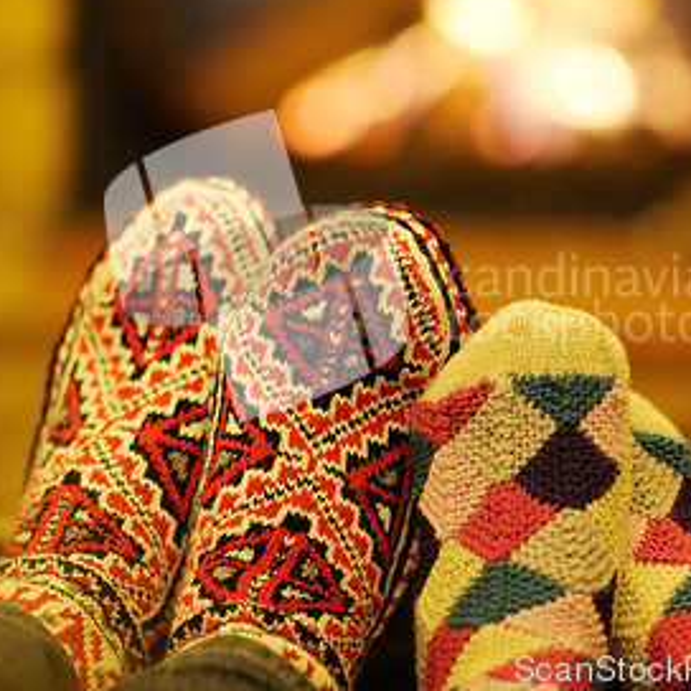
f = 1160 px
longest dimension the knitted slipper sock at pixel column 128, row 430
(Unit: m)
0.250 m
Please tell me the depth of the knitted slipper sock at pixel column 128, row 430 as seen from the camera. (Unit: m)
0.551 m
